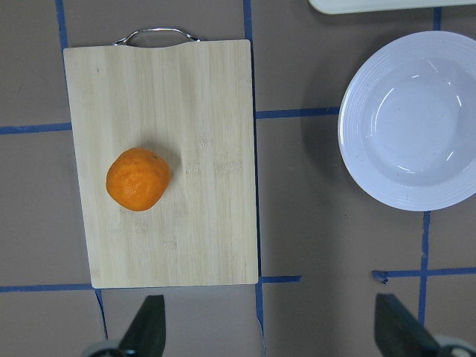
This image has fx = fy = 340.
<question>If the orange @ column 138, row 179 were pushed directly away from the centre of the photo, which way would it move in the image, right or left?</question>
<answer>Left.</answer>
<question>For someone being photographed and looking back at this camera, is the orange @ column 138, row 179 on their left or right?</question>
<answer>Right.</answer>
